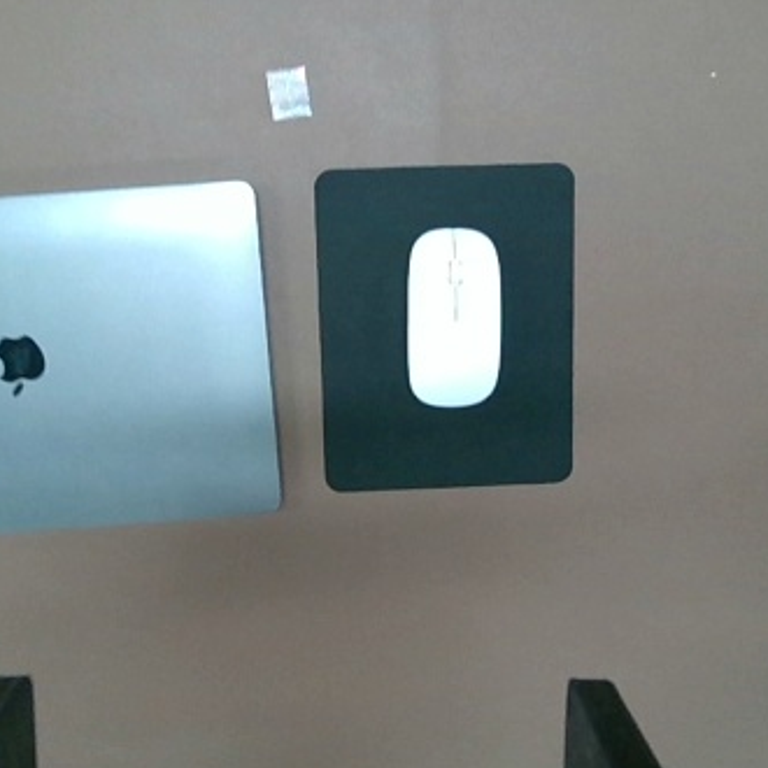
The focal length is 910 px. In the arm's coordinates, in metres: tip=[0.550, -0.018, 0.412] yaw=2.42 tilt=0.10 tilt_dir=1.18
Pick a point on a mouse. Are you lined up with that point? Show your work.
Mouse: at (452, 261)
Spot straight below the gripper: (321, 340)
Gap right in the image: about 0.083 m
Gap up in the image: about 0.048 m
Image right, in the arm's axes = (cos(yaw), sin(yaw)) = (cos(2.42), sin(2.42)) = (-0.751, 0.661)
Image up, in the arm's axes = (-sin(yaw), cos(yaw)) = (-0.661, -0.751)
Move = gap right * image right + gap up * image up = 0.083 * (-0.751, 0.661) + 0.048 * (-0.661, -0.751) = (-0.094, 0.019) m
Target = tip + move = (0.550, -0.018) + (-0.094, 0.019) = (0.456, 0.001) m
Distance to move = sqrt((-0.094)^2 + 0.019^2) = 0.096 m
Lined up (within 0.02 m)? 0.096 >= 0.02, so no
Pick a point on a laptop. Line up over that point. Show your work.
Laptop: at (29, 361)
Spot straight below the gripper: (321, 340)
Gap right in the image: about -0.182 m
Gap up in the image: about -0.005 m
Image right, in the arm's axes = (cos(yaw), sin(yaw)) = (cos(2.42), sin(2.42)) = (-0.751, 0.661)
Image up, in the arm's axes = (-sin(yaw), cos(yaw)) = (-0.661, -0.751)
Move = gap right * image right + gap up * image up = -0.182 * (-0.751, 0.661) + (-0.005) * (-0.661, -0.751) = (0.140, -0.117) m
Target = tip + move = (0.550, -0.018) + (0.140, -0.117) = (0.690, -0.135) m
Distance to move = sqrt(0.140^2 + (-0.117)^2) = 0.182 m
Lined up already (within 0.02 m)? 0.182 >= 0.02, so no
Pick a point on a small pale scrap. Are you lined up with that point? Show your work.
Small pale scrap: at (287, 82)
Spot straight below the gripper: (321, 340)
Gap right in the image: about -0.017 m
Gap up in the image: about 0.160 m
Image right, in the arm's axes = (cos(yaw), sin(yaw)) = (cos(2.42), sin(2.42)) = (-0.751, 0.661)
Image up, in the arm's axes = (-sin(yaw), cos(yaw)) = (-0.661, -0.751)
Move = gap right * image right + gap up * image up = -0.017 * (-0.751, 0.661) + 0.160 * (-0.661, -0.751) = (-0.093, -0.131) m
Target = tip + move = (0.550, -0.018) + (-0.093, -0.131) = (0.457, -0.149) m
Distance to move = sqrt((-0.093)^2 + (-0.131)^2) = 0.161 m
Lined up (within 0.02 m)? 0.161 >= 0.02, so no
